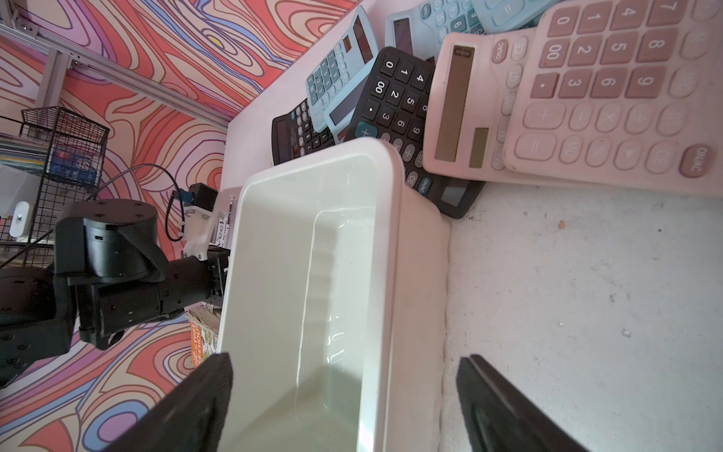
> please estimate depth for point (392, 168)
I need it in centimeters. Round it.
15
> Which is at a greater distance from the camera, point (565, 362) or point (292, 197)?
point (292, 197)
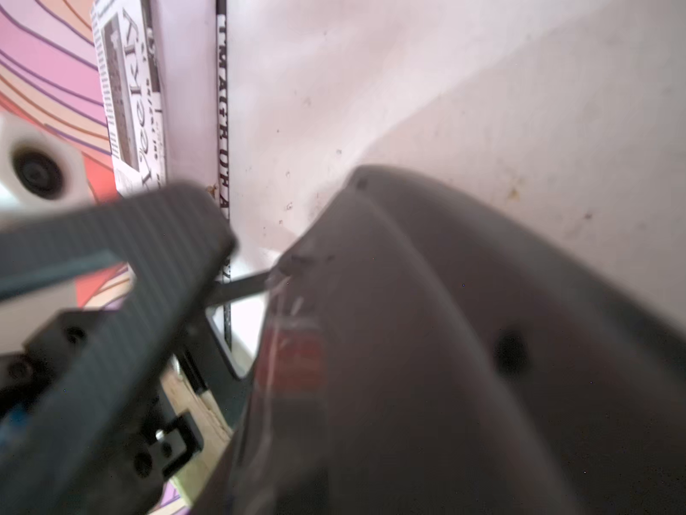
> please estimate depth for point (411, 86)
I need it in centimeters. Round it.
9
> Which is at a greater distance from the camera, point (226, 287) or point (229, 448)?
point (226, 287)
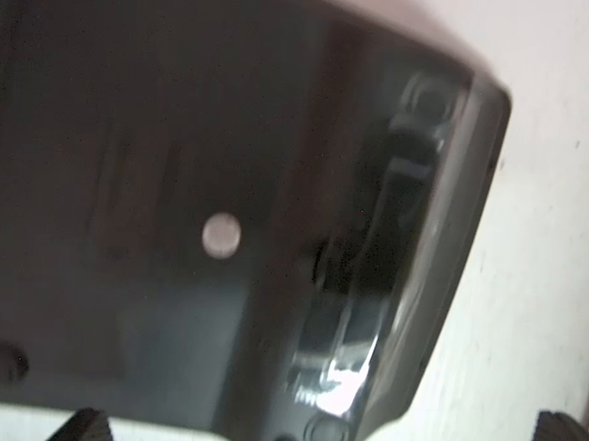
> please estimate depth for point (312, 350)
I need it in centimeters. Round it.
12
> Which is at a greater distance from the camera, point (1, 167) or point (566, 316)?
point (566, 316)
